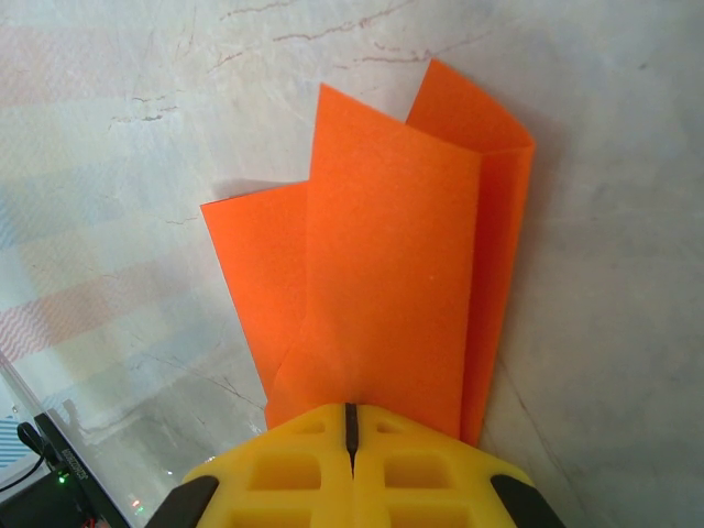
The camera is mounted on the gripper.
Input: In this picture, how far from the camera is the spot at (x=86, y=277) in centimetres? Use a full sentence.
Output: The range from the camera to the spot at (x=86, y=277) is 18.9cm.
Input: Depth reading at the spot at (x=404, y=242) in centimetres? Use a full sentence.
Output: The depth of the spot at (x=404, y=242) is 6.5cm.
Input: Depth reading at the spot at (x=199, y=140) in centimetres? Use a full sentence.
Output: The camera sees the spot at (x=199, y=140) at a depth of 9.6cm.
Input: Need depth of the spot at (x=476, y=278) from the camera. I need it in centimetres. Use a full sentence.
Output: From the viewpoint of this photo, the spot at (x=476, y=278) is 6.1cm away.
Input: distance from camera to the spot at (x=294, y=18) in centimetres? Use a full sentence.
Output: The z-distance from the camera to the spot at (x=294, y=18) is 6.7cm.
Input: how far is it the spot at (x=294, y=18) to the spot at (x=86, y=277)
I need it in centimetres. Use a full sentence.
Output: As the crow flies, the spot at (x=294, y=18) to the spot at (x=86, y=277) is 16.8cm.
